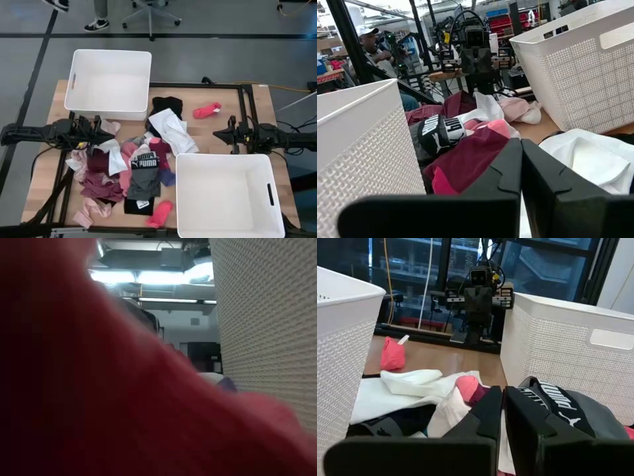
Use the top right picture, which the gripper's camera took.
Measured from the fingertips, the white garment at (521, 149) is 1.8 cm away.
